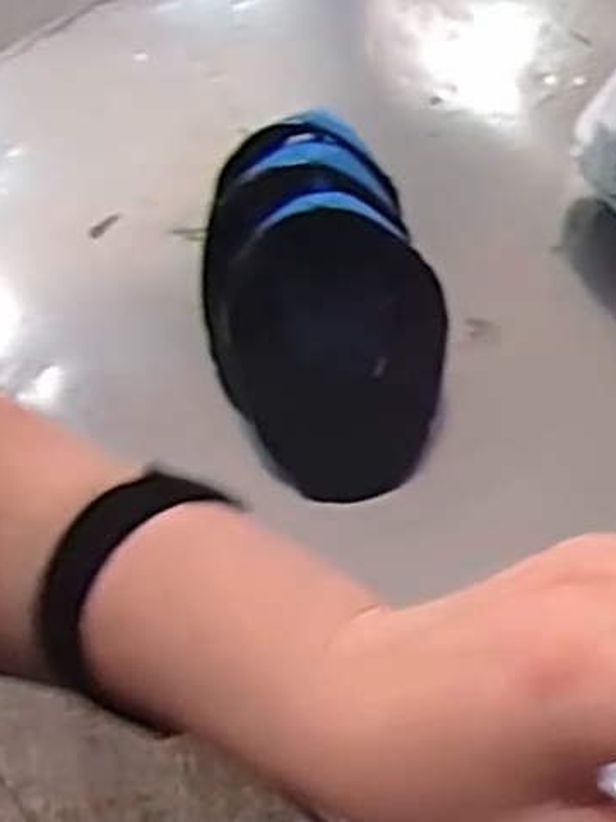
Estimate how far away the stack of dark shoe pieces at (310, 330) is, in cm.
81.9
